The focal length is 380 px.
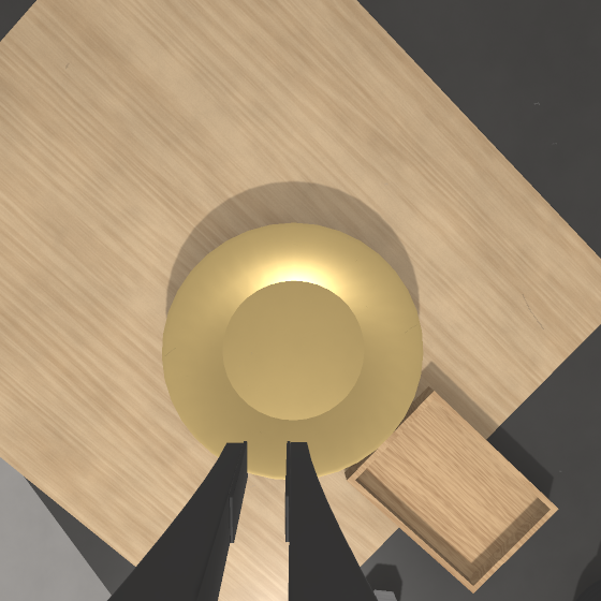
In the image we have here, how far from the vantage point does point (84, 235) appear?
0.849ft

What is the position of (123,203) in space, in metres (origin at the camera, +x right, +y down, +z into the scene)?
(-0.121, -0.067, 0.258)

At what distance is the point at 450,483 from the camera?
28.2 centimetres

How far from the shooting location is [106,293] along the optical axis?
0.862ft

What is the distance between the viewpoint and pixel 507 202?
0.268m

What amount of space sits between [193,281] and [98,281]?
0.071 metres

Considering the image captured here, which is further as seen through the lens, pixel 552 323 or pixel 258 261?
pixel 552 323

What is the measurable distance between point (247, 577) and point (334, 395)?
0.515 ft

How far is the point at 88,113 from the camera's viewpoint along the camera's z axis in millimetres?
252

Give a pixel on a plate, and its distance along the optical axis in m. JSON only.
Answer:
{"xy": [293, 348], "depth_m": 0.267}

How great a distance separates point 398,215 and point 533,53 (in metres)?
0.145

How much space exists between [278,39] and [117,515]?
357mm

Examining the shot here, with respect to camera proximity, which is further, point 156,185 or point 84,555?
point 84,555

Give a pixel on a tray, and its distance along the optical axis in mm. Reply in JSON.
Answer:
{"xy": [451, 492], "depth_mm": 283}

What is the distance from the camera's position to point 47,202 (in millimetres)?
256

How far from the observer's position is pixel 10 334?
263mm

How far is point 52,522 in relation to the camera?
606 mm

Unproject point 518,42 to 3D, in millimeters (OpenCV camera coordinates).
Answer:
(151, -178, 259)
